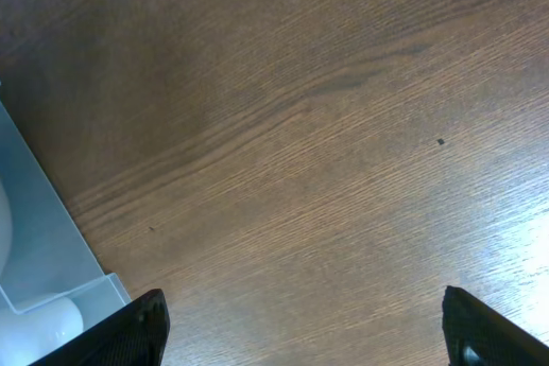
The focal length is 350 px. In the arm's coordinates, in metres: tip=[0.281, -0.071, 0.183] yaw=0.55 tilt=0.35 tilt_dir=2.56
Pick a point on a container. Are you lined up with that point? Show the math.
Container: pixel (39, 294)
Where the gripper would land: (334, 199)
Gap right in the picture ≈ -0.294 m
Gap up in the picture ≈ -0.106 m
Picture right, in the arm's axes = (cos(yaw), sin(yaw)) = (cos(0.55), sin(0.55)) = (0.853, 0.523)
Picture up, in the arm's axes = (-sin(yaw), cos(yaw)) = (-0.523, 0.853)
Move = gap right * picture right + gap up * picture up = -0.294 * (0.853, 0.523) + (-0.106) * (-0.523, 0.853) = (-0.195, -0.244) m
New position = tip + move = (0.281, -0.071) + (-0.195, -0.244) = (0.086, -0.315) m
Length of the move = sqrt((-0.195)^2 + (-0.244)^2) = 0.312 m
Lined up (within 0.02 m)? 0.312 >= 0.02, so no
